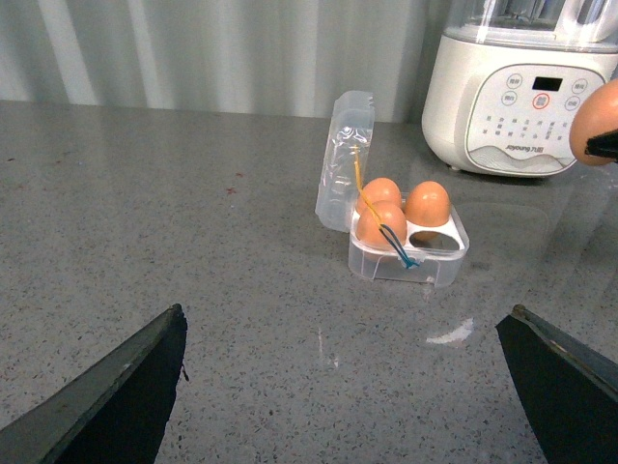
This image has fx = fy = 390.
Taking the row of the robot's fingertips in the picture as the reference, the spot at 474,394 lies below it.
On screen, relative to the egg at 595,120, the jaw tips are lower.
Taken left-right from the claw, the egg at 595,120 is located 0.181m to the right.
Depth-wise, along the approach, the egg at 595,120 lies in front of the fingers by 0.179m.
